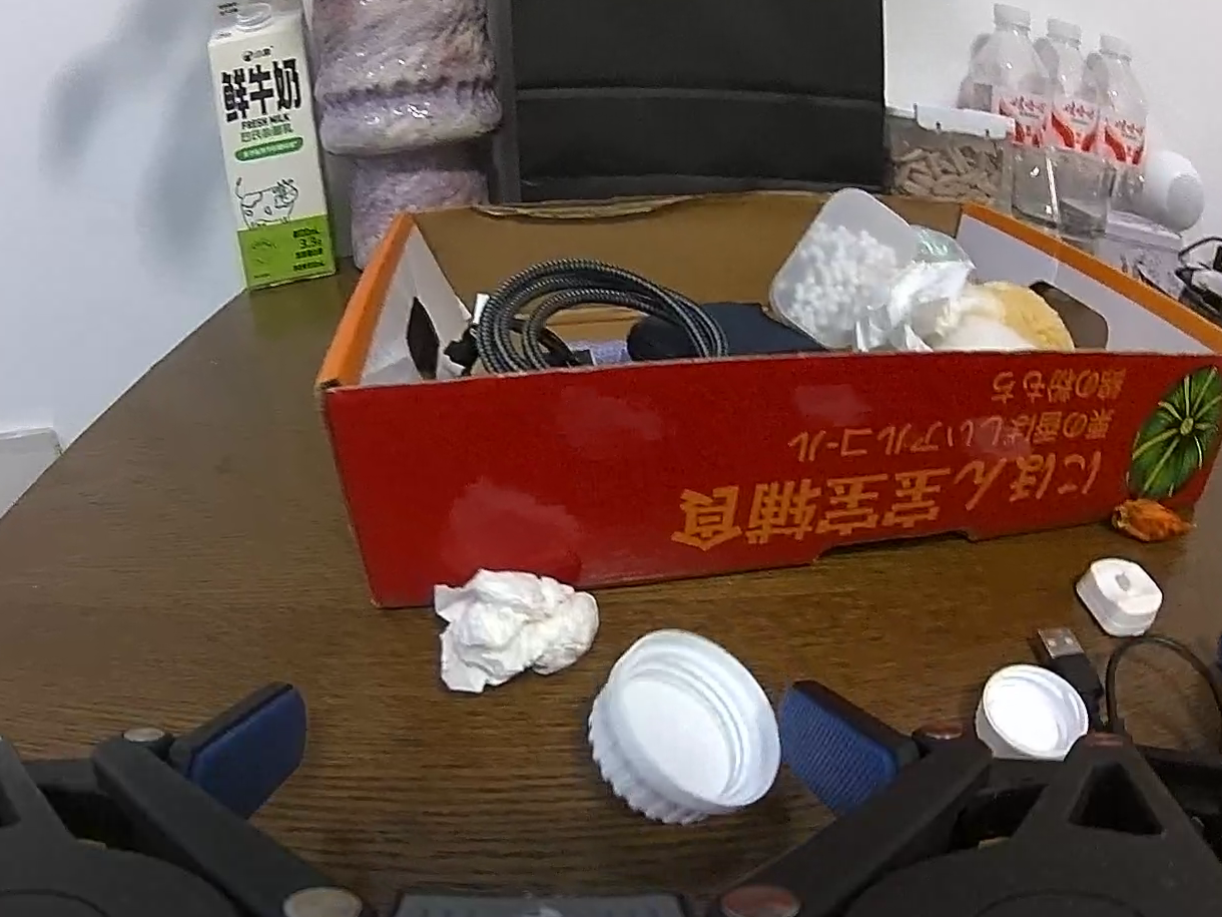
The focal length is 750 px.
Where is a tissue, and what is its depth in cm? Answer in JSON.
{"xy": [513, 622], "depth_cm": 18.1}
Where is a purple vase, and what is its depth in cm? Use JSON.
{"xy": [402, 48], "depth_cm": 41.8}
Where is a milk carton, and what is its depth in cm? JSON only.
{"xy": [257, 48], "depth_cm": 44.2}
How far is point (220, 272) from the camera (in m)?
0.639
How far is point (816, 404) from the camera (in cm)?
18.1
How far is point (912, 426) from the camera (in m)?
0.188
